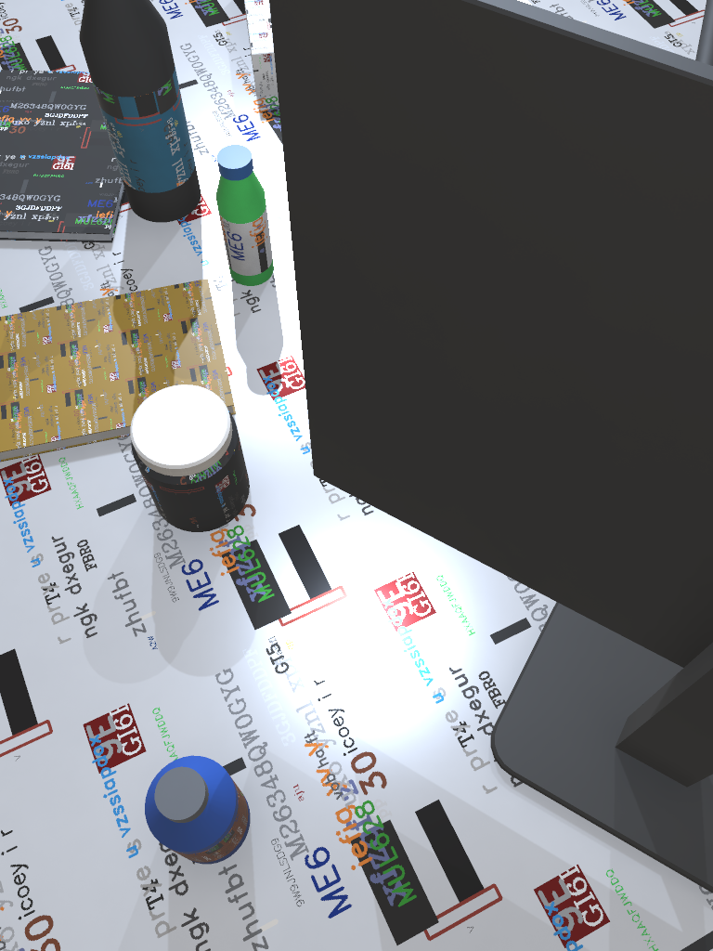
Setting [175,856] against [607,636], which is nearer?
[175,856]

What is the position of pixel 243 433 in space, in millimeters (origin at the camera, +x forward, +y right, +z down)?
(773, -101, -38)

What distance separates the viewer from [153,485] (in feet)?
2.171

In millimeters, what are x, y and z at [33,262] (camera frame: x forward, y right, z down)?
(872, -325, -215)

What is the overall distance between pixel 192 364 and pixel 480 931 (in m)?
0.514

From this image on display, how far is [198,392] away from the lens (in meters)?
0.663

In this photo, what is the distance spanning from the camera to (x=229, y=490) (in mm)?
687

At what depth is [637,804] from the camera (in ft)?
2.004

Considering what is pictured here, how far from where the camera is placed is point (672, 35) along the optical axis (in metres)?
1.046

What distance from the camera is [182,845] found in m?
0.527

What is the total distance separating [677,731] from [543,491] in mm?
205

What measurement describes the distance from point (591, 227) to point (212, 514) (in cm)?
45.5

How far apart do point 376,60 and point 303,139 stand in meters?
0.057

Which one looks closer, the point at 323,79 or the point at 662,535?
the point at 323,79

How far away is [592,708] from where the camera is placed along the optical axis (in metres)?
0.644

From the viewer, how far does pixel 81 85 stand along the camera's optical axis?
983 mm

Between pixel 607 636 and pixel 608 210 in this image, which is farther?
pixel 607 636
